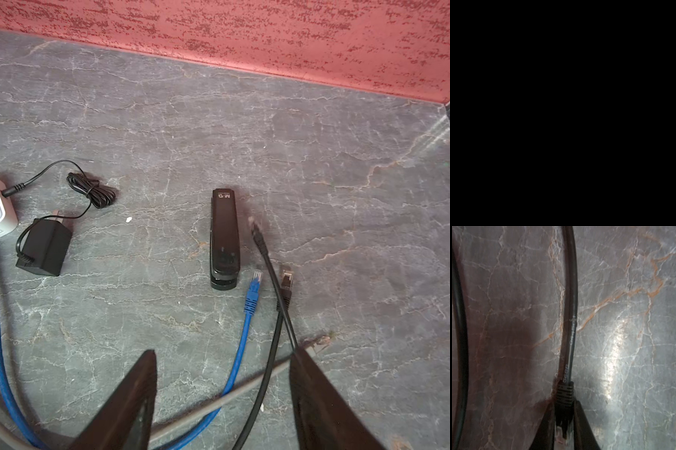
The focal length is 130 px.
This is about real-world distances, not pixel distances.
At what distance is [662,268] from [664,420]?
0.345 ft

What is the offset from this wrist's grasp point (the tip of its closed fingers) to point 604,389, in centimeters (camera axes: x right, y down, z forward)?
(3.2, -1.4, 0.2)

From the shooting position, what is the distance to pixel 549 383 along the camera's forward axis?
0.098 metres

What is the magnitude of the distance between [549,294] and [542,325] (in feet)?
0.073

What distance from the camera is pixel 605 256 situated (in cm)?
9.3

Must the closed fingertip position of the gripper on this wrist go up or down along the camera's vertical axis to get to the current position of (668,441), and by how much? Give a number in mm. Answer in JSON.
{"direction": "down", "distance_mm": 23}

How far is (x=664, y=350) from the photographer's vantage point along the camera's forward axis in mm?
94

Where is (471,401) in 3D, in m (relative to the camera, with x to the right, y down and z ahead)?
(-0.074, 0.047, 0.101)

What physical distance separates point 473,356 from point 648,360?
135mm

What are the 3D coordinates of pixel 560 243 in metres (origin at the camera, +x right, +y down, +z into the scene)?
(-0.002, -0.066, 0.094)

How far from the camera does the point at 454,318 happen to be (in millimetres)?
92

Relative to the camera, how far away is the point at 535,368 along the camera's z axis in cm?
9.8

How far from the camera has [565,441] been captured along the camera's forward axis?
97 millimetres

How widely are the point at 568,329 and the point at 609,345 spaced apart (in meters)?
0.033

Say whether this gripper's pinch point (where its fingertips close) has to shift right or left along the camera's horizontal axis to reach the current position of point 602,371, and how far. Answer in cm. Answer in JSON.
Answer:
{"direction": "right", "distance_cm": 3.0}

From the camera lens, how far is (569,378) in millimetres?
95

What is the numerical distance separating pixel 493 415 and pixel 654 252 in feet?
0.554

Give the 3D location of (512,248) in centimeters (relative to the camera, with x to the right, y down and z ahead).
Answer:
(-3.9, -6.4, 9.5)

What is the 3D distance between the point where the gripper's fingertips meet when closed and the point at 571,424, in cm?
1.3

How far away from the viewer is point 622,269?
9.3 centimetres

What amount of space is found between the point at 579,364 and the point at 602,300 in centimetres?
4.8

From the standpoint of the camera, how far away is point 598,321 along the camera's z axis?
0.095 metres
